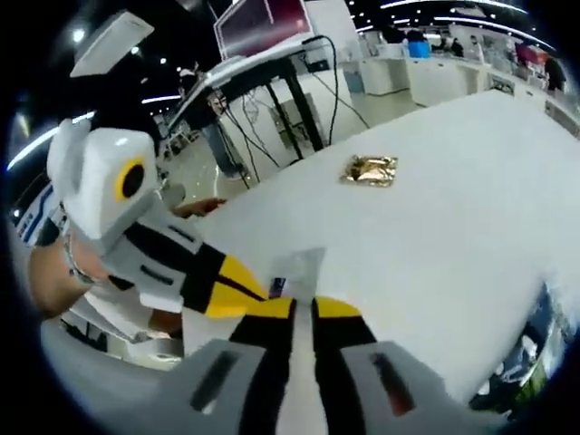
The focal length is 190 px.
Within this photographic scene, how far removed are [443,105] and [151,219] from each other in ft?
1.821

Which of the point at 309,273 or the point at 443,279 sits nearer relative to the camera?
the point at 443,279

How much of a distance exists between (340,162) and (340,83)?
1.750 meters

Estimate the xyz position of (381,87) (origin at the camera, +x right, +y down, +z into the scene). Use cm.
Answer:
(144.6, -226.2, 264.7)

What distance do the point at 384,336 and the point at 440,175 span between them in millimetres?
180

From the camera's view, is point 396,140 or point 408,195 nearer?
point 408,195

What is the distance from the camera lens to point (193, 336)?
139 mm

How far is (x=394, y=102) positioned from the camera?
91.44 inches

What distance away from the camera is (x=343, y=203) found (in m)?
0.197

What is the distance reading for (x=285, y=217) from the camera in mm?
215

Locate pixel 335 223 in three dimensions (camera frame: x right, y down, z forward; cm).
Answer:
(3.4, 1.0, 18.3)

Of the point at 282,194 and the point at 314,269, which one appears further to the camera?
the point at 282,194

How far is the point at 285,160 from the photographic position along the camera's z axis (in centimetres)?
172.8

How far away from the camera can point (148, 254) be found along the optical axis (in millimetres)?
99

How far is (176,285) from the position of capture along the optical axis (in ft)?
0.327

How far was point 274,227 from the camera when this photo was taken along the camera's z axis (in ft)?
0.691

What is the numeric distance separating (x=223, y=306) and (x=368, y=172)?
0.672 feet
